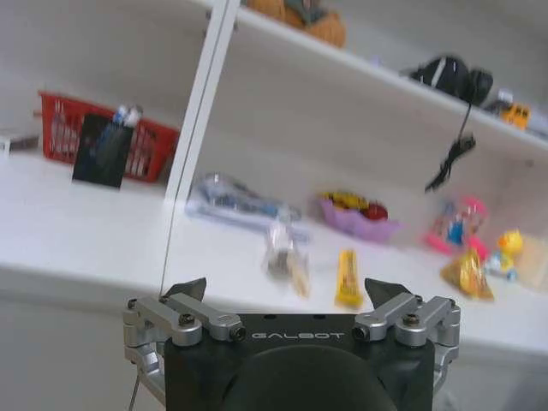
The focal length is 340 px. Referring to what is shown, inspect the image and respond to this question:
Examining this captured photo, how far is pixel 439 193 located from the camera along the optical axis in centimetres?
100.9

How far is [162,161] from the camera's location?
65.8 cm

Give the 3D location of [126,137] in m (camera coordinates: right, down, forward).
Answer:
(-0.229, -0.113, 0.533)

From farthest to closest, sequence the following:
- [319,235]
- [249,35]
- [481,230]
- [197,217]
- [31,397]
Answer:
[481,230]
[319,235]
[249,35]
[197,217]
[31,397]

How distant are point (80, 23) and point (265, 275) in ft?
2.228

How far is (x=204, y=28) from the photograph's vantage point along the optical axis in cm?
67.6

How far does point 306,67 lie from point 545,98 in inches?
32.12

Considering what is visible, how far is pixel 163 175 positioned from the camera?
70.6 centimetres

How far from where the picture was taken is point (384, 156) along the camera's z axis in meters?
0.937

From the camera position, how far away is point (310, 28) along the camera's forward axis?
25.49 inches

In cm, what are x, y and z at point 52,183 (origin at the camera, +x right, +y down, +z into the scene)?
(-31.3, -3.5, 47.9)

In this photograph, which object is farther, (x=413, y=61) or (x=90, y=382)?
(x=413, y=61)

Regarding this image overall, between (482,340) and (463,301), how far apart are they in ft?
0.424

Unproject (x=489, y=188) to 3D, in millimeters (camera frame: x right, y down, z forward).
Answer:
(694, -61, 1050)

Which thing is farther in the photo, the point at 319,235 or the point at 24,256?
the point at 319,235

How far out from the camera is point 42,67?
70.1cm

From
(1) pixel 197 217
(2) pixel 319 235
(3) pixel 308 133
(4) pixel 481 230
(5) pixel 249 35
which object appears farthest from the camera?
(4) pixel 481 230

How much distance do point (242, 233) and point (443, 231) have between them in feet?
2.396

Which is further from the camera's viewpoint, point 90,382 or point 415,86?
point 415,86

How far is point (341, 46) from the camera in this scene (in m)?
0.644

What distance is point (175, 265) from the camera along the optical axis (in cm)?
35.5

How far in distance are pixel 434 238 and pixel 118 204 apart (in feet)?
2.947

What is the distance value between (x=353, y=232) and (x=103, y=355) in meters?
0.581
